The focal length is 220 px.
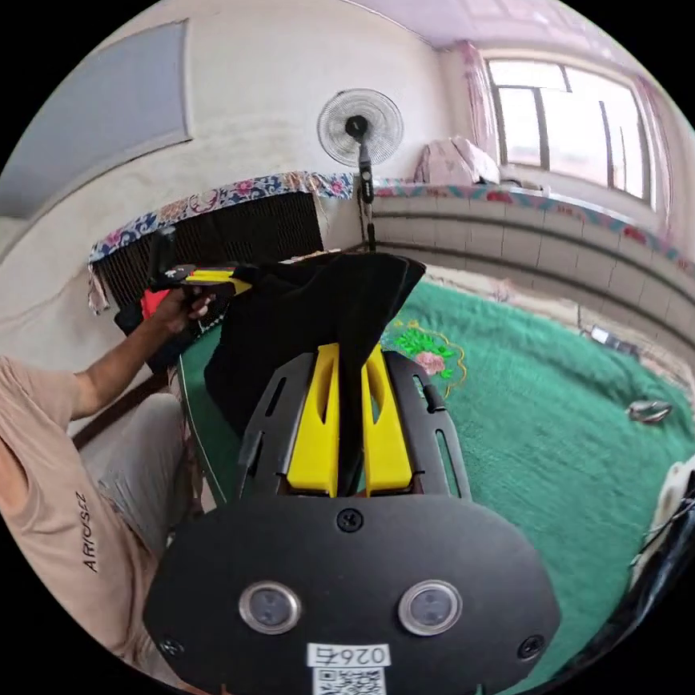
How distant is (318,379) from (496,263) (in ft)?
5.08

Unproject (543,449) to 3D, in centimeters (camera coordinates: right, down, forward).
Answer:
(30.2, 15.8, 24.5)

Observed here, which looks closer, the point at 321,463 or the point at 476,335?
the point at 321,463

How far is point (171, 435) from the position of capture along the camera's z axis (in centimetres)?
36.8

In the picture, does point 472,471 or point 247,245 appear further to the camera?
point 247,245

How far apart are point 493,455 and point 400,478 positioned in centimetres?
31.2

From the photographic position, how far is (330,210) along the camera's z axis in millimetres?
1449

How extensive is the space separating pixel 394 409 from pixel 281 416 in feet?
0.14

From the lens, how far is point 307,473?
0.06 meters

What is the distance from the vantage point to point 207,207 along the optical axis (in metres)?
0.92

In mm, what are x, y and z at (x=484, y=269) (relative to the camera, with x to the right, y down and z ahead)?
(893, -517, 1265)

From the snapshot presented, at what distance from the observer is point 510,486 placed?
0.22m

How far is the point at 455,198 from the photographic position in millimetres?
1134

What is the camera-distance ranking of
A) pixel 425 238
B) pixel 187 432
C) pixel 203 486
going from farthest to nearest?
1. pixel 425 238
2. pixel 187 432
3. pixel 203 486

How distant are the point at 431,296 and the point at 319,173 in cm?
127.5

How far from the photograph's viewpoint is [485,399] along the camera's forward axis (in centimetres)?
34.7

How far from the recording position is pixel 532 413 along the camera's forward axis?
297 millimetres

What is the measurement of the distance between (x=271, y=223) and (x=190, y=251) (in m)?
0.49

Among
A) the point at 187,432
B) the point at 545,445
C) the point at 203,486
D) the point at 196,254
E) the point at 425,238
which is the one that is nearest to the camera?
the point at 545,445

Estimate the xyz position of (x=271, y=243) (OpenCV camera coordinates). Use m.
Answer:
(-0.463, -0.626, 1.246)

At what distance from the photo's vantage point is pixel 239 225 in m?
1.07

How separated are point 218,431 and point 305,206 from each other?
1.38m

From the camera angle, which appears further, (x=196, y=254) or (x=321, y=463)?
(x=196, y=254)
